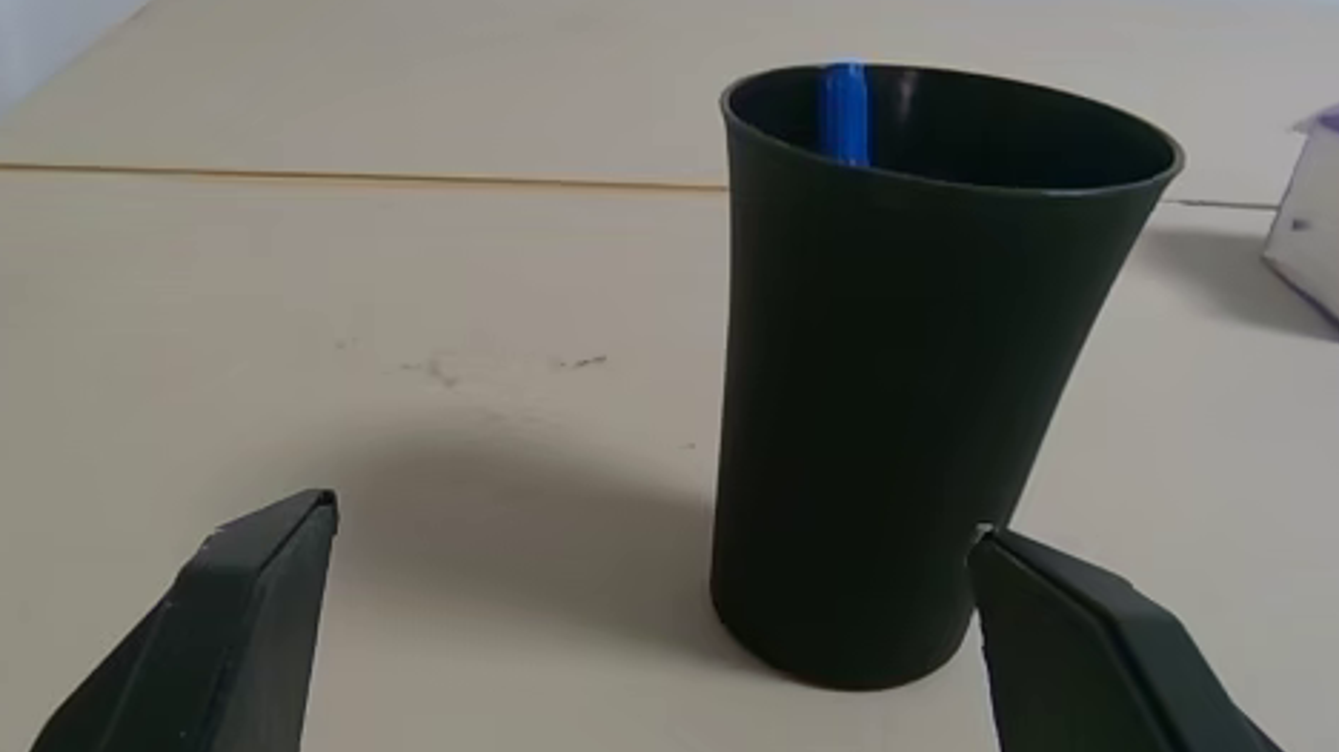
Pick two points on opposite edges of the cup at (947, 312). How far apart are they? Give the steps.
Real size ≈ 13.0 cm
Edges: (939, 664), (954, 72)
Size in the image = √((954 - 939)² + (664 - 72)²) = 592 px
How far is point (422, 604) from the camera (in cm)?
27.5
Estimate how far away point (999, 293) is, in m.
0.191
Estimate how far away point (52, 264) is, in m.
0.433
